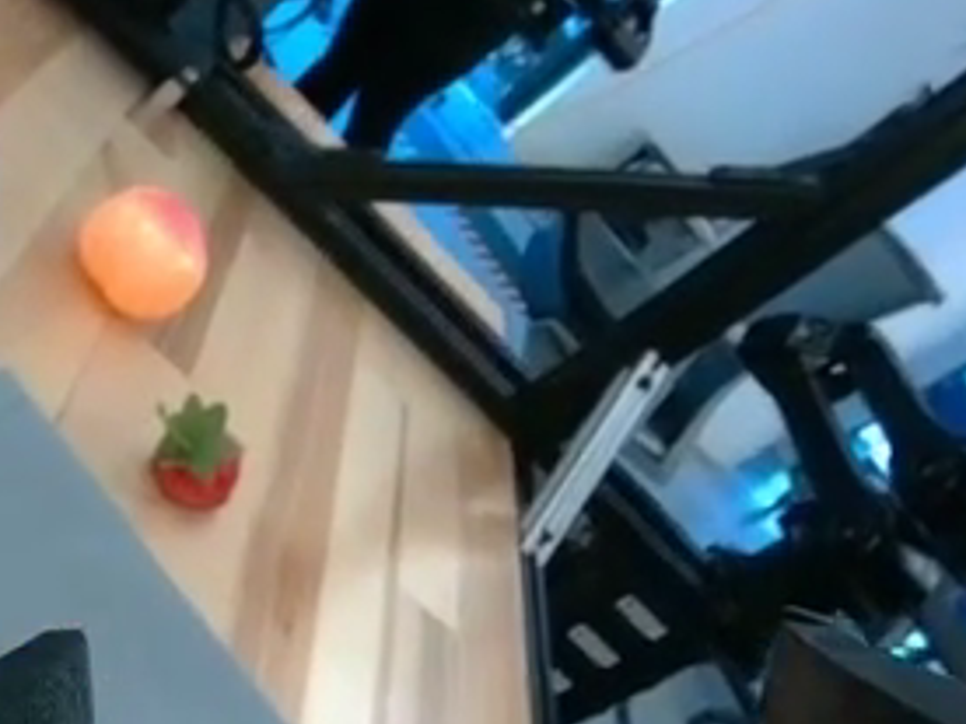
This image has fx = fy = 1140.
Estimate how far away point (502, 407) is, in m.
0.740
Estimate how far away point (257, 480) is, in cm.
48.2
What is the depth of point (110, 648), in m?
0.344
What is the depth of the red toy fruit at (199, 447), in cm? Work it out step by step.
Actual span ≈ 3.7 cm
Endpoints: (187, 504), (208, 408)
Span in the image = √((208 − 187)² + (504 − 408)²) = 98 px
Depth = focal length × actual span ÷ span in the image = 1140 × 3.7 ÷ 98 = 43.0 cm
